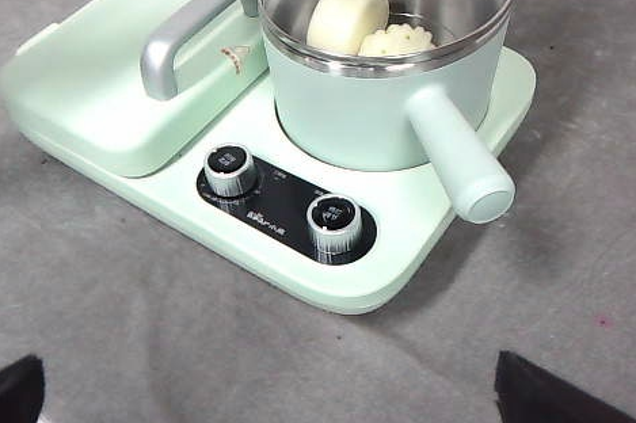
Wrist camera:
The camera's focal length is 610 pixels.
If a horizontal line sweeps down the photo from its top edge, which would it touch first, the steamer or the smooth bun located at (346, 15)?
The smooth bun.
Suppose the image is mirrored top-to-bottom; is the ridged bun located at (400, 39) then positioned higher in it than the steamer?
No.
